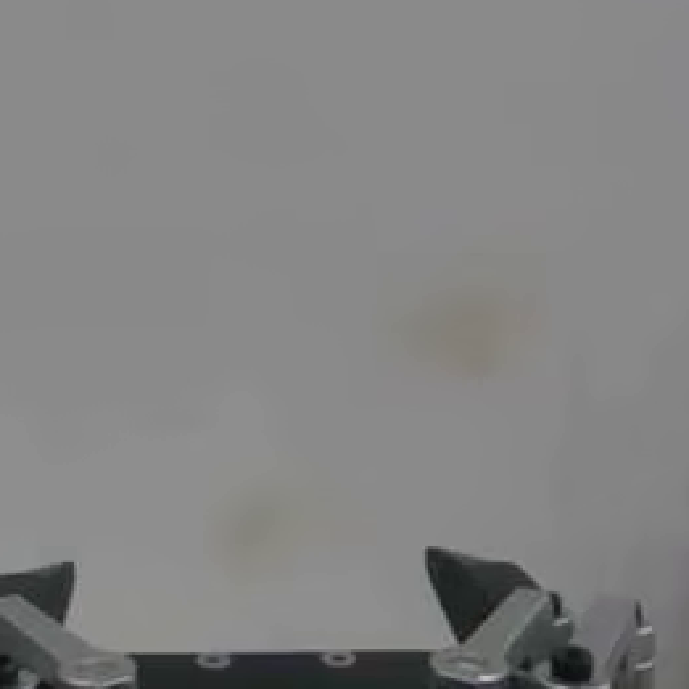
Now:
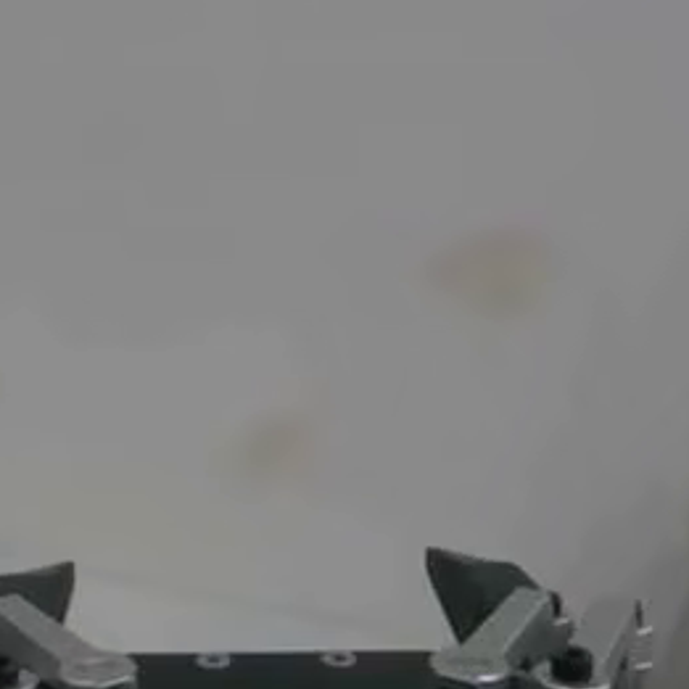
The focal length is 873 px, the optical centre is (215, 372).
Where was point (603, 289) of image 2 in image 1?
[574, 342]
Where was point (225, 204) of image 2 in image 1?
[187, 292]
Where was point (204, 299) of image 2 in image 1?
[175, 387]
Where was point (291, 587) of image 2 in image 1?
hidden
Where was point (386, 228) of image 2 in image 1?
[349, 301]
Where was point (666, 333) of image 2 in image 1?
[644, 382]
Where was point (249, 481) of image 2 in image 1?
[235, 565]
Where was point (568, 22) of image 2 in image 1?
[511, 83]
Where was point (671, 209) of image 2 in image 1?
[635, 257]
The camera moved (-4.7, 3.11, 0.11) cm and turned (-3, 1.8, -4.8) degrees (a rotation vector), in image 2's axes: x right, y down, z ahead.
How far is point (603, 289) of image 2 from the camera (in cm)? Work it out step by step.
Match in image 1: (574, 342)
Lens distortion: small
With the camera's turn undone = (574, 342) rotated by (3, -1.8, 4.8) degrees = (546, 326)
Shift in x = 546 − 603 = -57 px
Pixels from centre = 546 − 215 = 331 px
Depth = (focal length × move right − pixels from centre × move ahead) / shift = (873 × (-4.7) − 331 × 0.11) / (-57) = (-4103.1 − 36.41) / (-57) = -4139.51 / (-57) = 72.6 cm
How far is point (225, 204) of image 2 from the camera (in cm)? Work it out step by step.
Match in image 1: (187, 292)
Lens distortion: small
With the camera's turn undone = (187, 292) rotated by (3, -1.8, 4.8) degrees = (168, 242)
Shift in x = 168 − 225 = -57 px
Pixels from centre = 168 − 215 = -47 px
Depth = (focal length × move right − pixels from centre × move ahead) / shift = (873 × (-4.7) − (-47) × 0.11) / (-57) = (-4103.1 − (-5.17)) / (-57) = -4097.93 / (-57) = 71.9 cm
